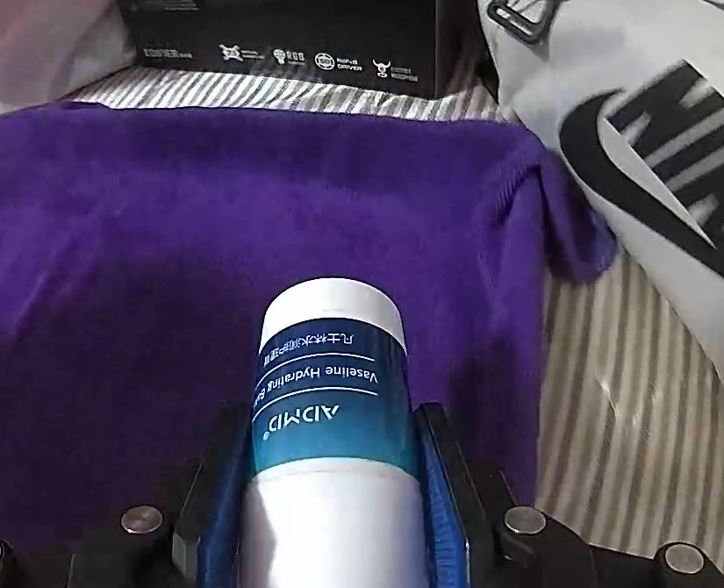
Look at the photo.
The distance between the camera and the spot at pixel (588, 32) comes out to 0.18 m.
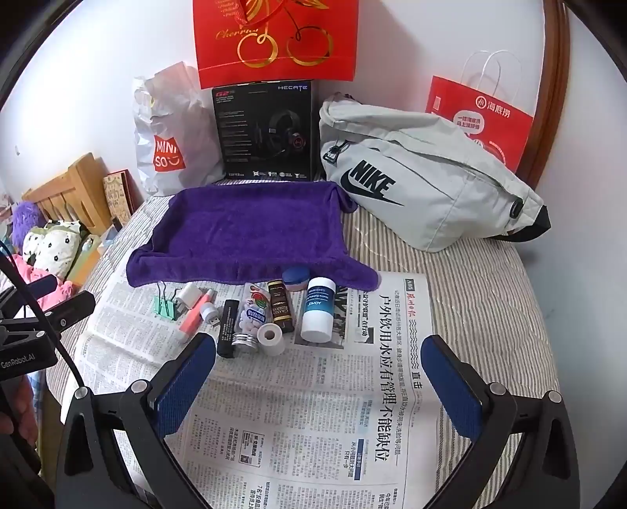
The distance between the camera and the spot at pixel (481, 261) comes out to 0.37 m.
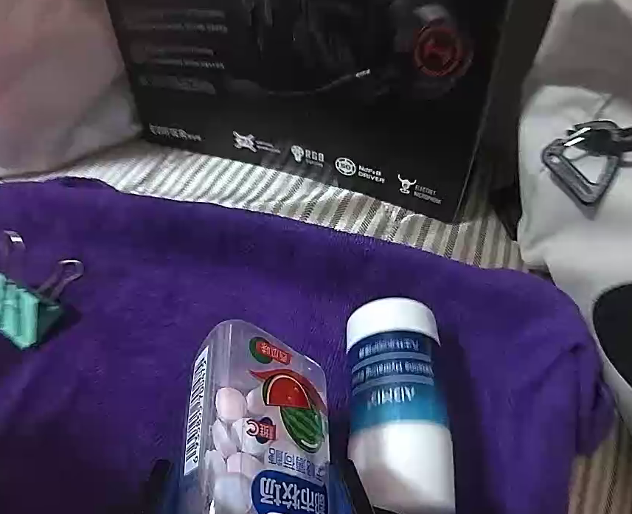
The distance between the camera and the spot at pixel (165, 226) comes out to 0.20 m.
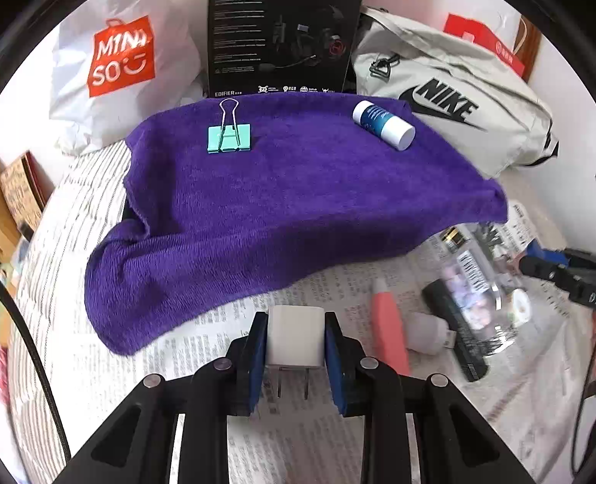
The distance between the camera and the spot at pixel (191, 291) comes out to 0.11 m.
